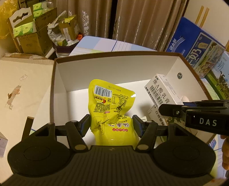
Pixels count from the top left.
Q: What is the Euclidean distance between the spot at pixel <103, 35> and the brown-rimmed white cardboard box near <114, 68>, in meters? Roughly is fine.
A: 1.27 meters
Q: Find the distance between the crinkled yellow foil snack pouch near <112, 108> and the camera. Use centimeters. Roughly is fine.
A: 15 centimeters
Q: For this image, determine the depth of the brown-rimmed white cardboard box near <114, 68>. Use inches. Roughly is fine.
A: 10 inches
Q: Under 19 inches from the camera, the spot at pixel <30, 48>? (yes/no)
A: No
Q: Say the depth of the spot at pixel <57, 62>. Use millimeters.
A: 191 millimeters
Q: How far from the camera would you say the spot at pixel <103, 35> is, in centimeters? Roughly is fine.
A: 131 centimeters
